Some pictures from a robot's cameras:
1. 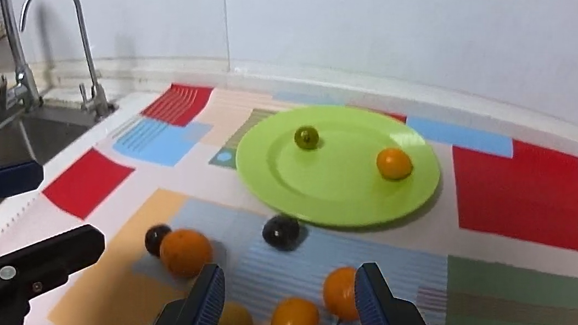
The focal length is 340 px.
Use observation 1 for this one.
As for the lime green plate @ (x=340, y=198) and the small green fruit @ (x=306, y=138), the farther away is the small green fruit.
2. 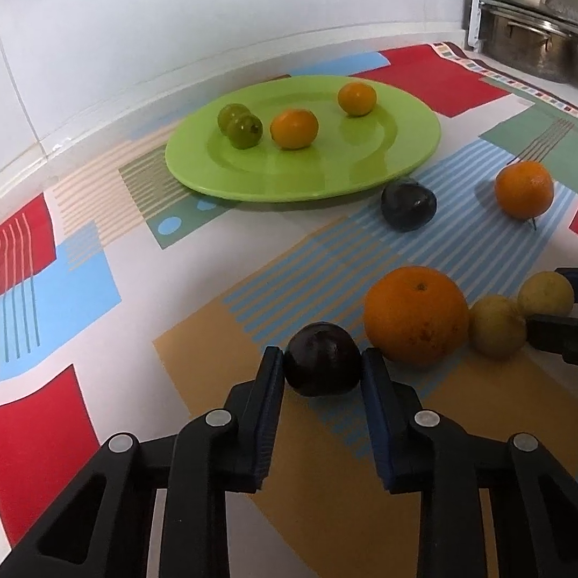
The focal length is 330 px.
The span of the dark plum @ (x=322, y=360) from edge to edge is 2.7 centimetres.
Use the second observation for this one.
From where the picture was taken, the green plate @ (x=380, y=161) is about 21.0 centimetres away.
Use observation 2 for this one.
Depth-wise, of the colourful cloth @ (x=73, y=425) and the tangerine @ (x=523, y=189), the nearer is the colourful cloth.
